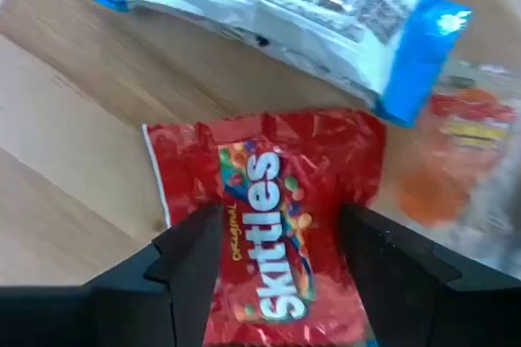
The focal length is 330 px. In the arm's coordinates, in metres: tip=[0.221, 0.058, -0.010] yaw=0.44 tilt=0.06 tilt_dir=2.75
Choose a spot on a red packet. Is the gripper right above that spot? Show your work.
Red packet: pixel (284, 164)
Going straight down, the gripper lands at: (290, 220)
Error right in the picture ≈ -0.003 m
Error up in the picture ≈ 0.020 m
Picture right, in the arm's axes = (cos(yaw), sin(yaw)) = (cos(0.44), sin(0.44)) = (0.905, 0.426)
Picture up, in the arm's axes = (-sin(yaw), cos(yaw)) = (-0.426, 0.905)
Move = error right * picture right + error up * picture up = -0.003 * (0.905, 0.426) + 0.020 * (-0.426, 0.905) = (-0.011, 0.017) m
Target = tip + move = (0.221, 0.058) + (-0.011, 0.017) = (0.210, 0.075) m
Length of the move = sqrt((-0.011)^2 + 0.017^2) = 0.02025 m
Lined up (within 0.02 m)? 0.02025 >= 0.02, so no
